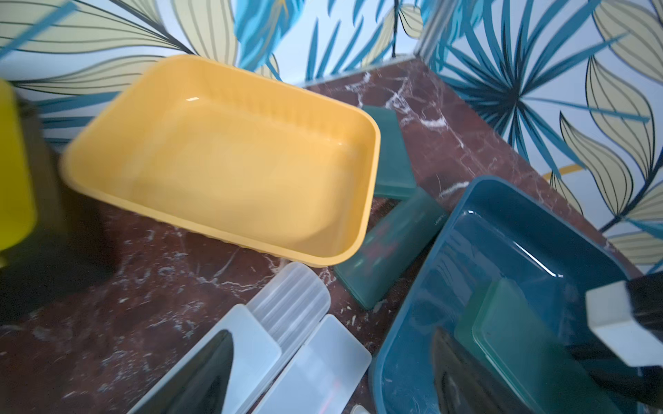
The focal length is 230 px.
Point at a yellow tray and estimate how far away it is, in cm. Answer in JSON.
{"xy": [217, 150], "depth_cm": 37.1}
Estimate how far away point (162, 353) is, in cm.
25.1
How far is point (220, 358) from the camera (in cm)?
8.3
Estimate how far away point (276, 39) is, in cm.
42.5
